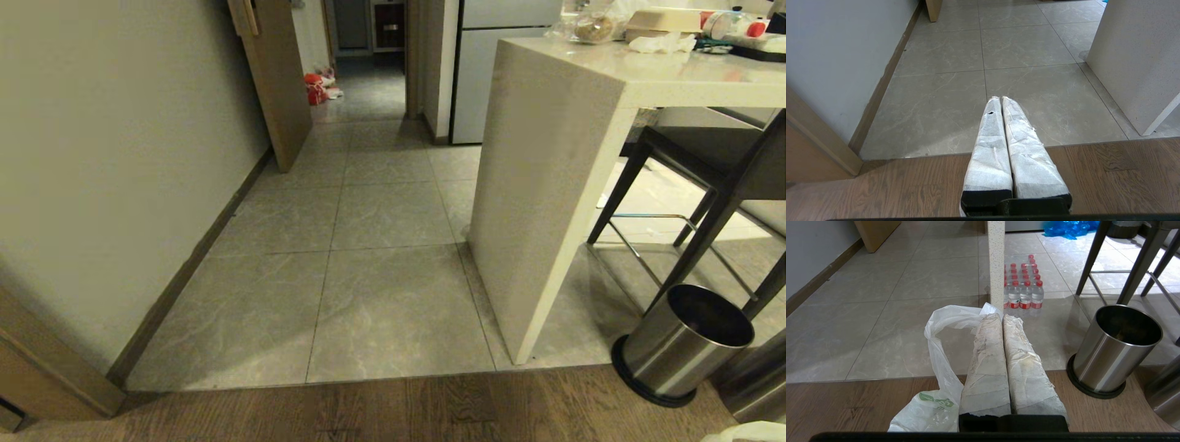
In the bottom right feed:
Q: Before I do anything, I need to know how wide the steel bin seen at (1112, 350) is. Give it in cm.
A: 19.8 centimeters
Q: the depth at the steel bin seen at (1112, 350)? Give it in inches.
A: 24.7 inches
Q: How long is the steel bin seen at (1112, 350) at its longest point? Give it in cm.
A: 33.4 centimeters
